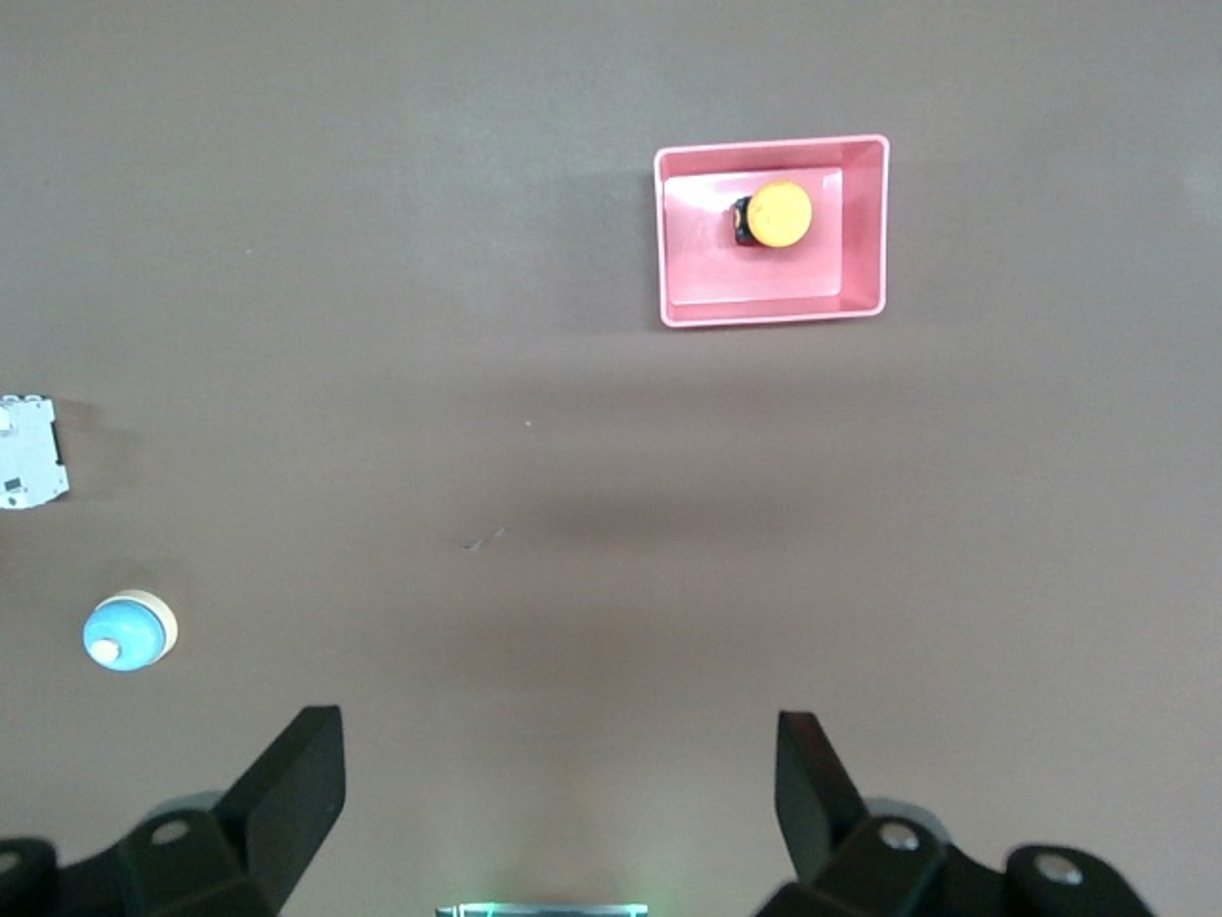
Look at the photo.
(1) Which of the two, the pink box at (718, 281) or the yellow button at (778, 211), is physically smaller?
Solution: The yellow button.
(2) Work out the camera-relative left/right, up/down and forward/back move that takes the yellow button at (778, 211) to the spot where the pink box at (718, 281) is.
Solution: Left by 0.023 m; down by 0.021 m; forward by 0.091 m.
